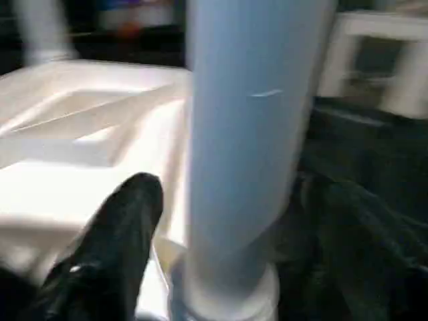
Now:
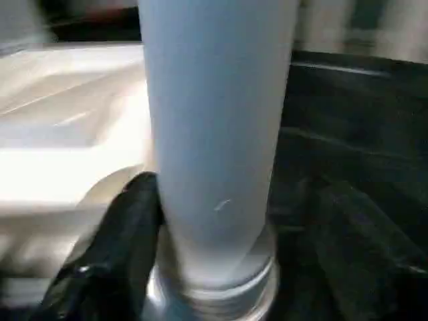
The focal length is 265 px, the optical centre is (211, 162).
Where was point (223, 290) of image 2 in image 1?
out of view
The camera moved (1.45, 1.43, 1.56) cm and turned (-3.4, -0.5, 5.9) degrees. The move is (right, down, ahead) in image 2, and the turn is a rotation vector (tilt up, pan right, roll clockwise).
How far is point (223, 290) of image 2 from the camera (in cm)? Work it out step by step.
Match in image 1: out of view, so can't triangulate
Depth by eye ≈ 9.1 cm
